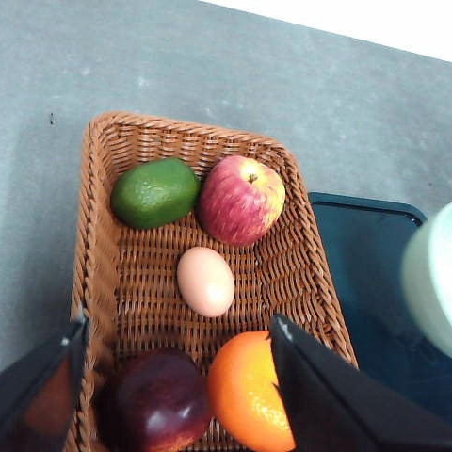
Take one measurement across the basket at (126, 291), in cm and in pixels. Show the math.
True span ≈ 19.6 cm
Opposite edges: (73, 280), (334, 292)
Span in pixels = √((334 - 73)² + (292 - 280)²) = 261 px
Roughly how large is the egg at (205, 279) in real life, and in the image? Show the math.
True span ≈ 5.4 cm
Opposite edges: (205, 248), (205, 315)
Span in pixels = 315 - 248 = 67 px
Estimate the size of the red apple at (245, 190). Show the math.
True span ≈ 7.3 cm
Opposite edges: (221, 240), (259, 163)
Span in pixels = √((259 - 221)² + (240 - 163)²) = 86 px
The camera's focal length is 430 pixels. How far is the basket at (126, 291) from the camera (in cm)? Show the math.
Depth = focal length · true span / span in pixels = 430 · 19.6 / 261 = 32.3 cm
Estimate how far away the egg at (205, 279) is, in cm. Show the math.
Depth = focal length · true span / span in pixels = 430 · 5.4 / 67 = 34.7 cm
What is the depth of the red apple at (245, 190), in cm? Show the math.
Depth = focal length · true span / span in pixels = 430 · 7.3 / 86 = 36.5 cm
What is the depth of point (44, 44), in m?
0.492
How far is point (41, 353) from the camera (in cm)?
10.1
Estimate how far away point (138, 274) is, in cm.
35.2
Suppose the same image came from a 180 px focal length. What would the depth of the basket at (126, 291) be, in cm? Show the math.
Depth = focal length · true span / span in pixels = 180 · 19.6 / 261 = 13.5 cm
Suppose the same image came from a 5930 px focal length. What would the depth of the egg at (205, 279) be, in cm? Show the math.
Depth = focal length · true span / span in pixels = 5930 · 5.4 / 67 = 477.9 cm
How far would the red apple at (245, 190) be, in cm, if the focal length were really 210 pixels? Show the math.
Depth = focal length · true span / span in pixels = 210 · 7.3 / 86 = 17.8 cm
